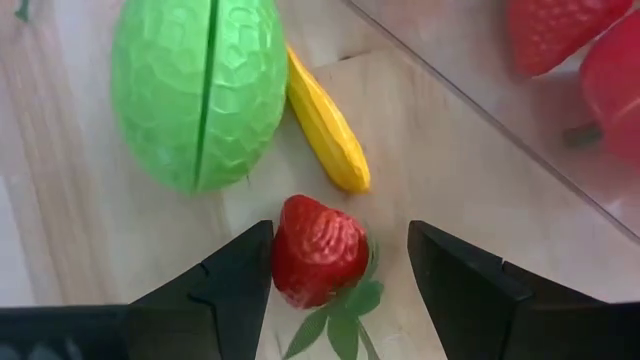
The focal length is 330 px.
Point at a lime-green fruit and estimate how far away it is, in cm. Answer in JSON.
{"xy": [200, 90], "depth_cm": 7.7}
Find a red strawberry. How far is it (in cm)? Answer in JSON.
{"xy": [319, 262], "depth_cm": 9.2}
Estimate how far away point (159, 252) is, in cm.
11.5
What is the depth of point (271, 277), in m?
0.099
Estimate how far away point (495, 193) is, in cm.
11.7
